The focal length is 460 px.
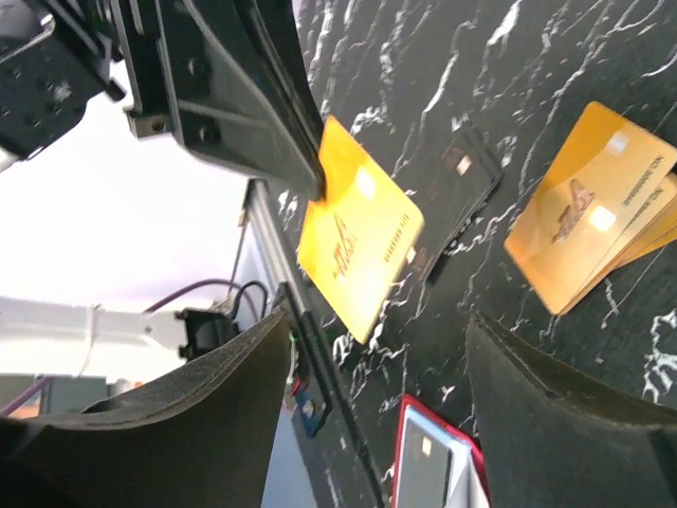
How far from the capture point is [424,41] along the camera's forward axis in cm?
35.2

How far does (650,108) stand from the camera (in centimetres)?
19.5

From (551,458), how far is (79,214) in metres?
0.766

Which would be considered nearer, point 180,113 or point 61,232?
point 180,113

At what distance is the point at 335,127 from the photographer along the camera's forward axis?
0.548ft

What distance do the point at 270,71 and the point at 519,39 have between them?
0.548ft

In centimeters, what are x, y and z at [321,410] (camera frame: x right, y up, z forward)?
(-1.8, -17.2, 50.6)

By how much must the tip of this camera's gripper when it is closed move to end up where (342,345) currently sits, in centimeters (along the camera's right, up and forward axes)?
(-0.8, -7.3, 32.1)

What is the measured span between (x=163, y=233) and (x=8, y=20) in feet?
1.767

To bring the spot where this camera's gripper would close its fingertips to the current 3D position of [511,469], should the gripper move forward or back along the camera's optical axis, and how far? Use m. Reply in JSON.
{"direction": "back", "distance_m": 0.055}

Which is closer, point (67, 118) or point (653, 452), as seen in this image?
point (653, 452)

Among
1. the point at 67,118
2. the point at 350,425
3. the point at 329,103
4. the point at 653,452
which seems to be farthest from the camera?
the point at 329,103

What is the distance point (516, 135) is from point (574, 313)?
110 millimetres

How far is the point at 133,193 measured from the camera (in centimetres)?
71.5

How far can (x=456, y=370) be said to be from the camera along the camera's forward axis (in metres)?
0.310

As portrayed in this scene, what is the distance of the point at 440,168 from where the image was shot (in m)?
0.325

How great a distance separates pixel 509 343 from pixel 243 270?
2.438ft

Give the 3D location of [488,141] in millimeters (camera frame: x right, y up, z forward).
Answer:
(96, 72, 287)

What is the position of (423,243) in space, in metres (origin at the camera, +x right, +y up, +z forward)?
(0.064, 0.007, 0.339)

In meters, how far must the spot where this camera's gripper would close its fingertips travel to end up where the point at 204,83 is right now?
0.132

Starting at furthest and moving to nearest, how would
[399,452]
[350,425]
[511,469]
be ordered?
[350,425], [399,452], [511,469]

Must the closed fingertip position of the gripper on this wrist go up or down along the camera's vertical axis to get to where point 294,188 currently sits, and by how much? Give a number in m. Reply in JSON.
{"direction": "up", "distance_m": 0.047}

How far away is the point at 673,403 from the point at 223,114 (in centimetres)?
22.9

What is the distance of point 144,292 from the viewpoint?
855 millimetres

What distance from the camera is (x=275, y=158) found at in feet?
0.632

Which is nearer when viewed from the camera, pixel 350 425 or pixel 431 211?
pixel 431 211

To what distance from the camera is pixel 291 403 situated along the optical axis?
23.38 inches
